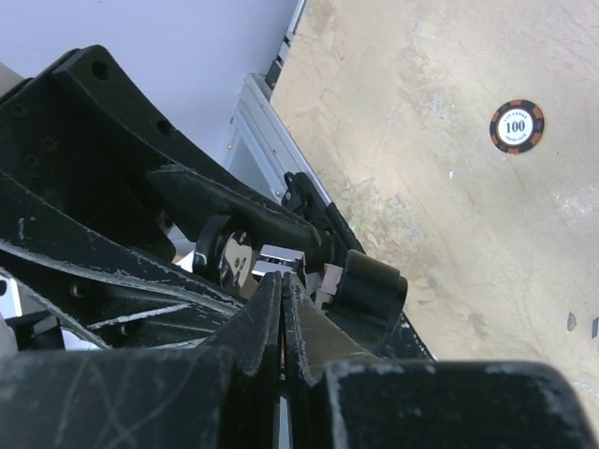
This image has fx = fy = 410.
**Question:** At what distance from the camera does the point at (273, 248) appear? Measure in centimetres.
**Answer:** 16.1

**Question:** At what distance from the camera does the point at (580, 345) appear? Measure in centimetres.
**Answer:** 29.6

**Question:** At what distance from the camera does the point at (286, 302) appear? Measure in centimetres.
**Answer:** 10.9

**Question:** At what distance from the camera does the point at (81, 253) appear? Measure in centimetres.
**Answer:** 13.2

